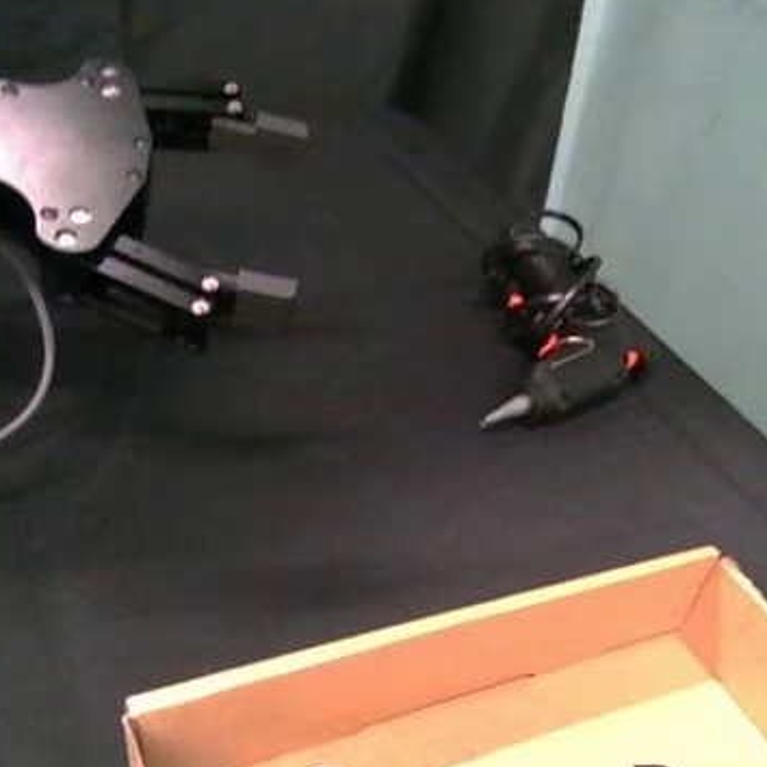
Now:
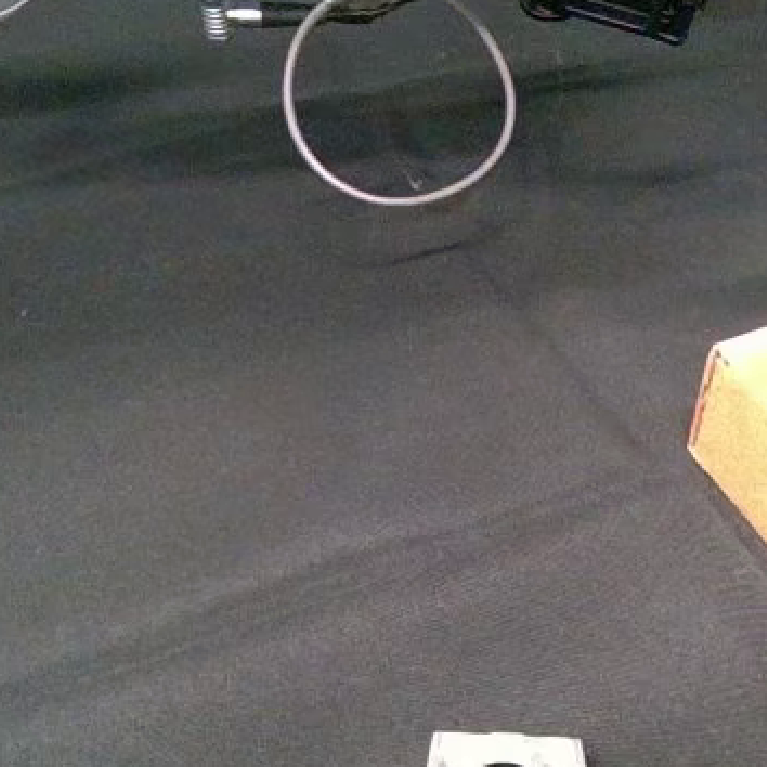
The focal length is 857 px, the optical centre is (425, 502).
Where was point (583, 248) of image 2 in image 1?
[134, 517]
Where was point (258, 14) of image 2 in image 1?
out of view
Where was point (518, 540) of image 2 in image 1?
out of view
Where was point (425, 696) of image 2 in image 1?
out of view
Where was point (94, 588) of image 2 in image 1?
out of view
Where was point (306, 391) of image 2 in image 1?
out of view
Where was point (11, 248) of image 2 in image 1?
out of view
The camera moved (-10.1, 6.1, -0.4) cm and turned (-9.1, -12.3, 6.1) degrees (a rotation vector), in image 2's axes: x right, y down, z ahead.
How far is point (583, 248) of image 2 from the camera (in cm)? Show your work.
Match in image 1: (134, 517)
Lens distortion: small
Corrected for the turn = (134, 517) rotated by (9.1, 12.3, -6.1) degrees = (323, 403)
Parallax in x = 323 - 583 = -260 px
Pixels from centre = 323 - 425 = -102 px
Depth = (focal length * move right - pixels from centre * move ahead) / parallax = (857 * (-10.1) - (-102) * (-0.4)) / (-260) = (-8655.7 - 40.8) / (-260) = -8696.5 / (-260) = 33.4 cm
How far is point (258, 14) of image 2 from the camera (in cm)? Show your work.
Match in image 1: out of view, so can't triangulate
Estimated depth: about 31.2 cm
